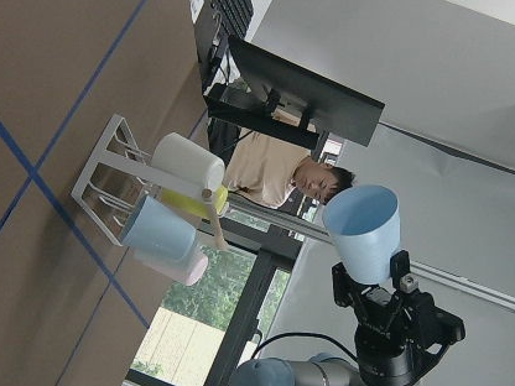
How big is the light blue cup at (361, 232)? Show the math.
Real size ≈ 12.0 cm
Edges: (361, 186), (361, 282)
Size in pixels = 282 - 186 = 96 px
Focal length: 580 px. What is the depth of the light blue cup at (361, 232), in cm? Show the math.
Distance = focal length × real size / size in pixels = 580 × 12.0 / 96 = 72.5 cm
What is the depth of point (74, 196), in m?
0.763
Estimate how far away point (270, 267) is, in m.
2.937
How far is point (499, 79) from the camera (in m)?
2.538
